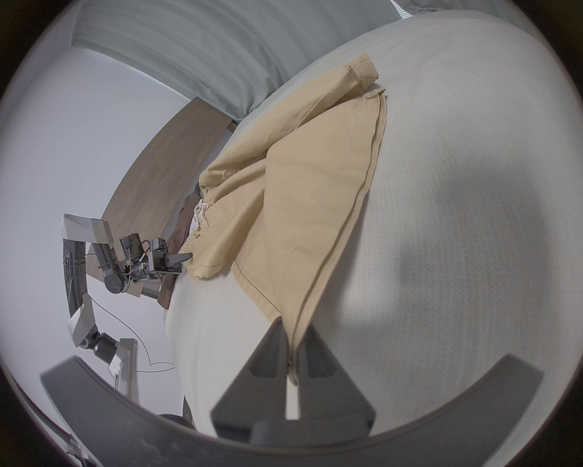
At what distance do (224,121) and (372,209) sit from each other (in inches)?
58.82

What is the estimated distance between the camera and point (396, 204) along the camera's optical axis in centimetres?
10.0

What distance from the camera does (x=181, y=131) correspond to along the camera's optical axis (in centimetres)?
87.4

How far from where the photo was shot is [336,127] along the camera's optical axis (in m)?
0.167

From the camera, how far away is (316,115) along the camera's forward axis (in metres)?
0.195

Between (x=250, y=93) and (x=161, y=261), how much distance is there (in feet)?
4.243

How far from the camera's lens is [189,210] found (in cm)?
47.7

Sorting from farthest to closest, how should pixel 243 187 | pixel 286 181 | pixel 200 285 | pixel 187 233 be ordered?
pixel 187 233, pixel 243 187, pixel 200 285, pixel 286 181

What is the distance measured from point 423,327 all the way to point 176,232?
64.1cm

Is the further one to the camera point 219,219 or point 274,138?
point 219,219

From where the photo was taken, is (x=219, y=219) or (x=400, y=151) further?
(x=219, y=219)

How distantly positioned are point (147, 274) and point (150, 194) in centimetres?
73.1

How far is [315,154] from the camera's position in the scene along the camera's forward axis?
16.8 cm

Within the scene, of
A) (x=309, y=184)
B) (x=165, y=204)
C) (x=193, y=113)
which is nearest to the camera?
(x=309, y=184)

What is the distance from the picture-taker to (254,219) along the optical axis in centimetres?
22.9

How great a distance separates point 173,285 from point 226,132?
1237 millimetres

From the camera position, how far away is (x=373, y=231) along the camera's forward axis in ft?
0.347

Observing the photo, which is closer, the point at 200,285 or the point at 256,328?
the point at 256,328

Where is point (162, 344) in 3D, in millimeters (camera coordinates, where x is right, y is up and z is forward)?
(-830, -713, 700)

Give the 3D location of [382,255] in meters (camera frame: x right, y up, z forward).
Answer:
(0.061, -0.014, 0.096)

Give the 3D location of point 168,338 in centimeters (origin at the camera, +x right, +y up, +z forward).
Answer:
(-32.9, -28.0, 30.7)

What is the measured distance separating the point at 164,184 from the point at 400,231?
1171 millimetres

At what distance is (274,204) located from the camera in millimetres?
170
